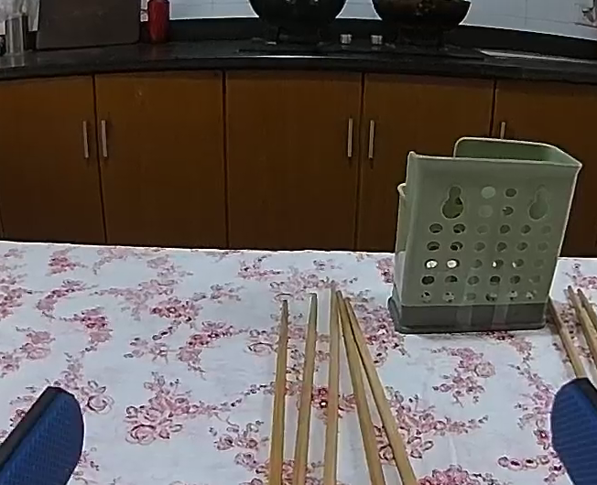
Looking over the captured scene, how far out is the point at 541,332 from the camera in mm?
435

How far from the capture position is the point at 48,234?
1.671 m

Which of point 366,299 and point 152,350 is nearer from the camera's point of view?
point 152,350

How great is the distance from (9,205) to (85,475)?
1.589 m

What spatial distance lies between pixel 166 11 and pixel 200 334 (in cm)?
176.6

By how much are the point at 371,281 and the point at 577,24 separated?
6.416 feet

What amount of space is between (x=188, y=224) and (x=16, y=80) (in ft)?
2.267

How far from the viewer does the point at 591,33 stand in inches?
75.84

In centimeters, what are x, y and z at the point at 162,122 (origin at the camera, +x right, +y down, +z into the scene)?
(-38.4, -33.7, 153.7)

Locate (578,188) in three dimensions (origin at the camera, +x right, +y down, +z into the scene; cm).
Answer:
(86.5, -16.5, 159.5)

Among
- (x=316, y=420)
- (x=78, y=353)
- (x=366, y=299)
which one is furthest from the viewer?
(x=366, y=299)

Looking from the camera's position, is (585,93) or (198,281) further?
(585,93)

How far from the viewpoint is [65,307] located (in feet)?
1.505

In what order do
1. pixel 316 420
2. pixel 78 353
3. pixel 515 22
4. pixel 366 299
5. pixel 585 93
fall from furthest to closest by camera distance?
pixel 515 22 > pixel 585 93 > pixel 366 299 > pixel 78 353 > pixel 316 420

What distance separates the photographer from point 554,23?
192.4cm

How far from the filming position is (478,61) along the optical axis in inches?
58.47

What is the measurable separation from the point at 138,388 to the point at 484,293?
0.880 ft

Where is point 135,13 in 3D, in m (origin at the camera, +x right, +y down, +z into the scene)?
(-0.606, -0.837, 1.897)

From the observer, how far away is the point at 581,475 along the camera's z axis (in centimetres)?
9.5

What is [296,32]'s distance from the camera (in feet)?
5.443

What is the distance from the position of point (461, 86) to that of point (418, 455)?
4.483 ft

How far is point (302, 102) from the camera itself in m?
1.518

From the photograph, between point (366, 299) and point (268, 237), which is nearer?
point (366, 299)
